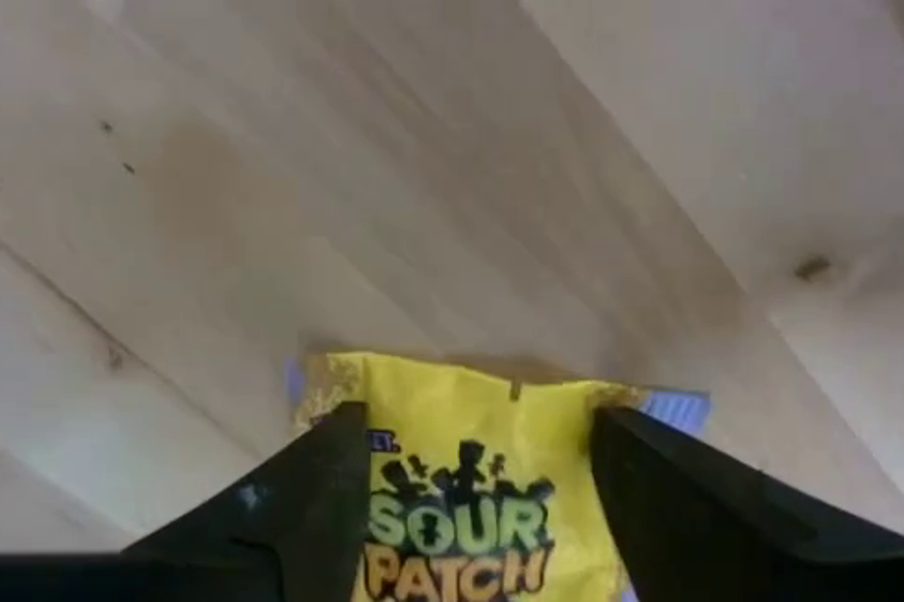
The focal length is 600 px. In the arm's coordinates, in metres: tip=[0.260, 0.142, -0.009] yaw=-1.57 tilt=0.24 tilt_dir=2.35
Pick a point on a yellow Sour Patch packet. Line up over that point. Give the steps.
Yellow Sour Patch packet: at (491, 584)
Where the gripper would land: (500, 433)
Error right in the picture ~ 0.001 m
Error up in the picture ~ -0.026 m
Picture right, in the arm's axes = (cos(yaw), sin(yaw)) = (cos(-1.57), sin(-1.57)) = (0.001, -1.000)
Picture up, in the arm's axes = (-sin(yaw), cos(yaw)) = (1.000, 0.001)
Move = error right * picture right + error up * picture up = 0.001 * (0.001, -1.000) + (-0.026) * (1.000, 0.001) = (-0.026, -0.001) m
New position = tip + move = (0.260, 0.142) + (-0.026, -0.001) = (0.234, 0.141) m
Distance to move = sqrt((-0.026)**2 + (-0.001)**2) = 0.026 m
Lined up already (within 0.02 m)? 0.026 >= 0.02, so no
